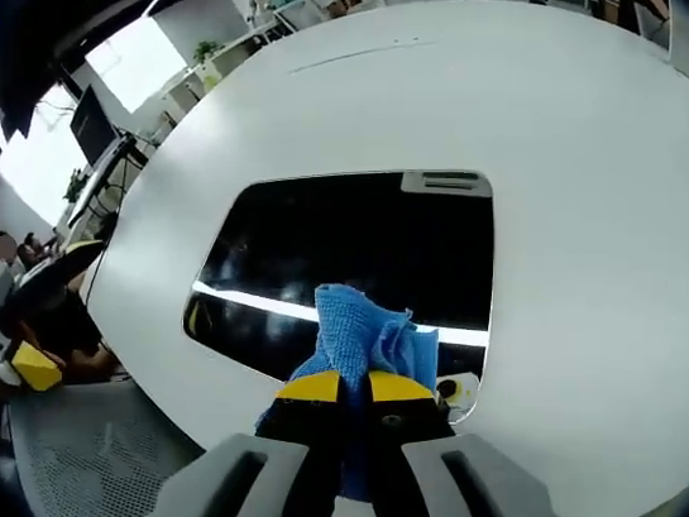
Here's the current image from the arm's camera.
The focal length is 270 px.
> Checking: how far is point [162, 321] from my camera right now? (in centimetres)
Roughly 21.2 centimetres.
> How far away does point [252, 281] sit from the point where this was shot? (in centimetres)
18.8 centimetres from the camera.
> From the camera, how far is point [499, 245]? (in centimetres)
About 13.7 centimetres.
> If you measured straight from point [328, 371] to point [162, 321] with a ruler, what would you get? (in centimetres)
Roughly 20.7 centimetres.
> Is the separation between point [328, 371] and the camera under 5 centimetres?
no
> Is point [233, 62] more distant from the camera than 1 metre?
yes
